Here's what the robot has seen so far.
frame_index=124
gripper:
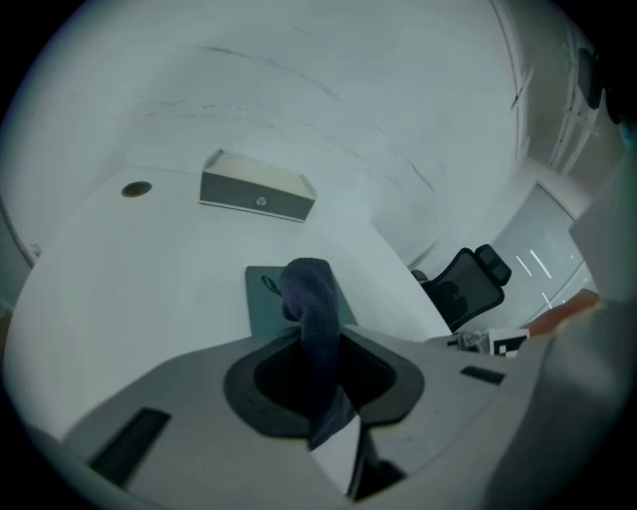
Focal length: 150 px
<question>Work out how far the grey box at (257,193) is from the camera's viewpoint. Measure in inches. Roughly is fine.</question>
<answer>11 in</answer>
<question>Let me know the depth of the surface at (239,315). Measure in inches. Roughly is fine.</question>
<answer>6 in</answer>
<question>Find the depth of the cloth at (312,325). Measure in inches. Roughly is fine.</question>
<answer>3 in</answer>
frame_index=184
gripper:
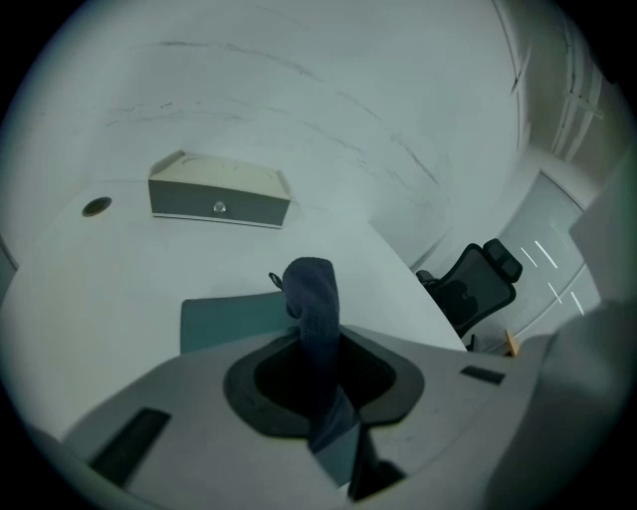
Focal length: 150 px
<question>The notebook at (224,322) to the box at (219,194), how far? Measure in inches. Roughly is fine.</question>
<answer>7 in</answer>
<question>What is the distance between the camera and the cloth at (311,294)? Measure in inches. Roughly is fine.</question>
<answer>4 in</answer>
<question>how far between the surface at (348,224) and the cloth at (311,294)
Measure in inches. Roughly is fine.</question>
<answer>16 in</answer>
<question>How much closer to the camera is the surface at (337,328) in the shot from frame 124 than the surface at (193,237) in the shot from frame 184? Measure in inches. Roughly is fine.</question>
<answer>4 in</answer>
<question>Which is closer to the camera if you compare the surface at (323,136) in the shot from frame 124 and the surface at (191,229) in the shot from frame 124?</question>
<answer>The surface at (191,229) in the shot from frame 124</answer>
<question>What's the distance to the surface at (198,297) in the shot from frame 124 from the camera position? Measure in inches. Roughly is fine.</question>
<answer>5 in</answer>
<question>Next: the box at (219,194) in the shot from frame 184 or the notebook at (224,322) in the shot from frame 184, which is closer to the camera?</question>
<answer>The notebook</answer>
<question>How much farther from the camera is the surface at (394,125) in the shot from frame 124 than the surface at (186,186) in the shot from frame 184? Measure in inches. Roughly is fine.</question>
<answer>7 in</answer>
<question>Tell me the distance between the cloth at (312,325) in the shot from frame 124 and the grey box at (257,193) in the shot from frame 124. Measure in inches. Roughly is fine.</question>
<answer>11 in</answer>
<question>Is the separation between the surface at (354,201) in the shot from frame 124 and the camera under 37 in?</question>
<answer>Yes</answer>
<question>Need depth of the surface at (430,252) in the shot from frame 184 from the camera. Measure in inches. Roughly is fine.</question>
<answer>47 in</answer>
